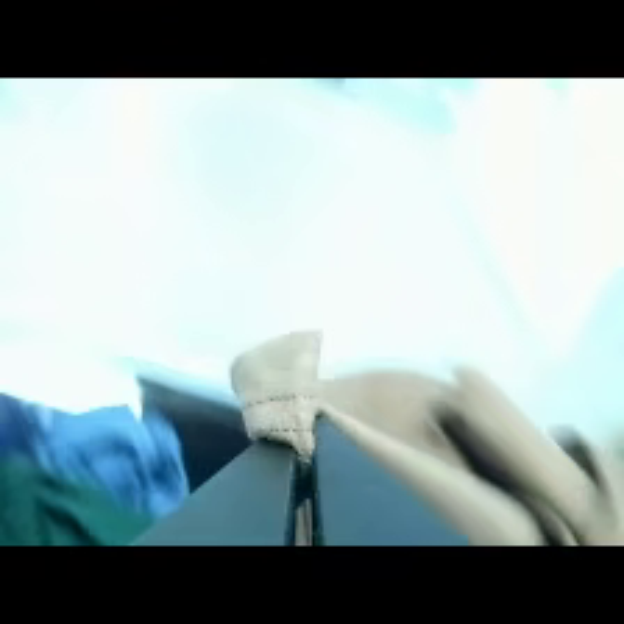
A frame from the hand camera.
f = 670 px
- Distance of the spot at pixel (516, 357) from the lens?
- Estimated at 140.1 cm.
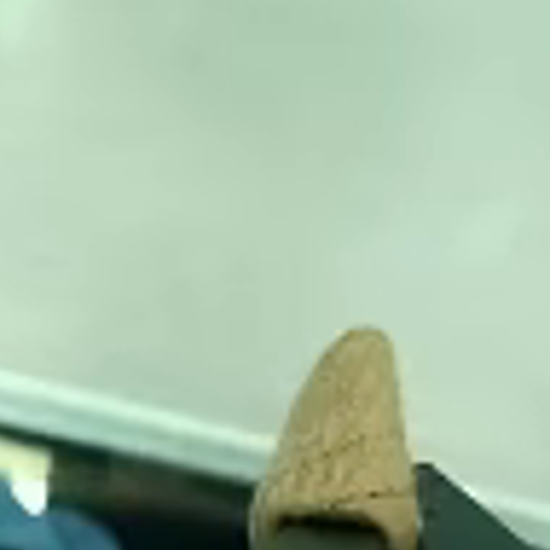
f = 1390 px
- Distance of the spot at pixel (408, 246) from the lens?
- Estimated at 160.0 cm.
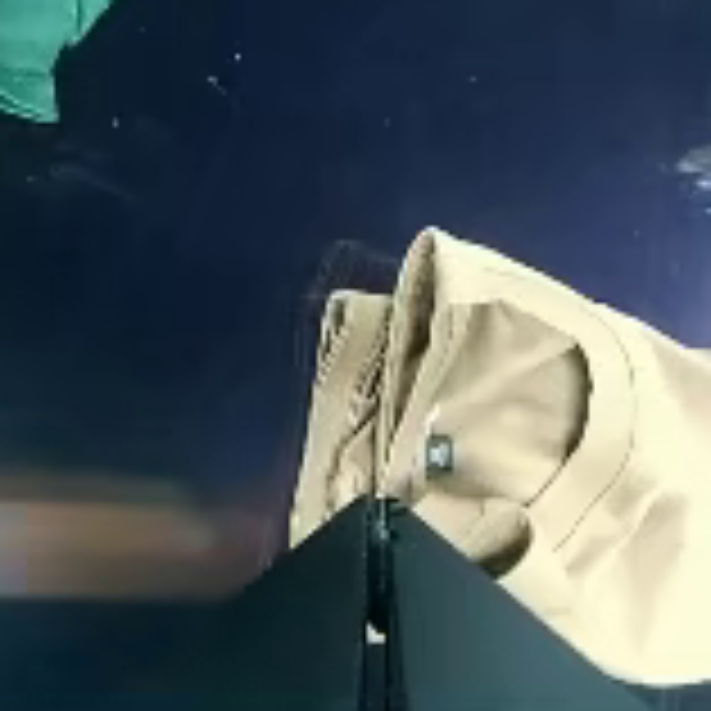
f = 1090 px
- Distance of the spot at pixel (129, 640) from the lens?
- Estimated at 46.2 cm.
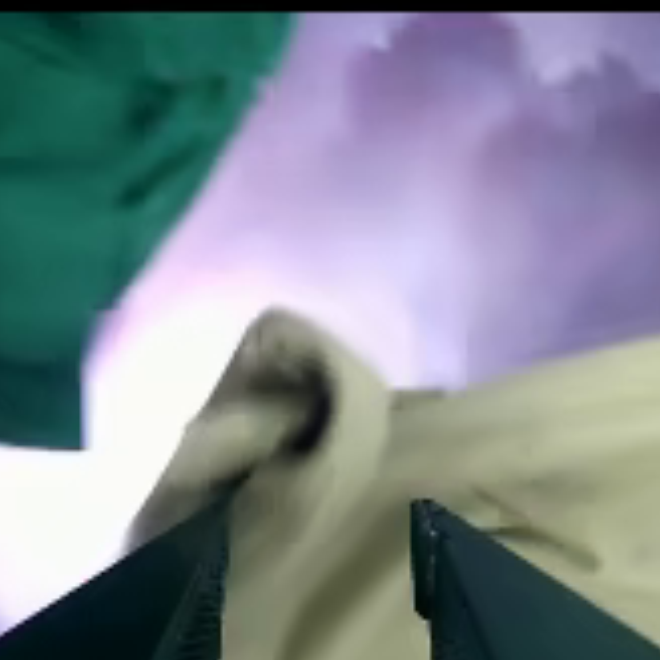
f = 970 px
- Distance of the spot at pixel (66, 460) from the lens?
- Estimated at 25.2 cm.
